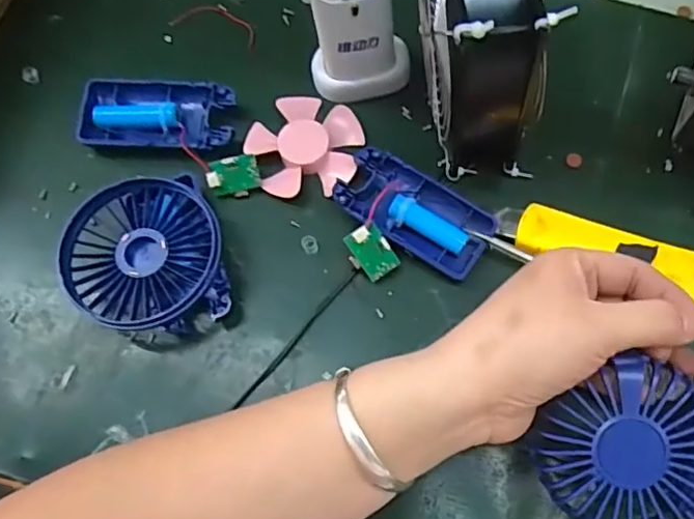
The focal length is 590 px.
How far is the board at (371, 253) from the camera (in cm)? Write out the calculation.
Edge pixels: (353, 230), (386, 275)
Physical size ≈ 3.2 cm
Size in the image = √((386 − 353)² + (275 − 230)²) = 56 px
Depth = focal length × physical size ÷ size in the image = 590 × 3.2 ÷ 56 = 33.7 cm
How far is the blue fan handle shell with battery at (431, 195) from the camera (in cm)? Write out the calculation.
Edge pixels: (338, 182), (474, 266)
Physical size ≈ 9.5 cm
Size in the image = √((474 − 338)² + (266 − 182)²) = 160 px
Depth = focal length × physical size ÷ size in the image = 590 × 9.5 ÷ 160 = 35.0 cm
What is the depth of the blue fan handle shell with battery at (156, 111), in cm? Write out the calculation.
Edge pixels: (78, 123), (233, 129)
Physical size ≈ 9.8 cm
Size in the image = √((233 − 78)² + (129 − 123)²) = 155 px
Depth = focal length × physical size ÷ size in the image = 590 × 9.8 ÷ 155 = 37.3 cm
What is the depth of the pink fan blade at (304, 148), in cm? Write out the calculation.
Edge pixels: (243, 143), (365, 143)
Physical size ≈ 7.6 cm
Size in the image = 365 − 243 = 122 px
Depth = focal length × physical size ÷ size in the image = 590 × 7.6 ÷ 122 = 36.8 cm
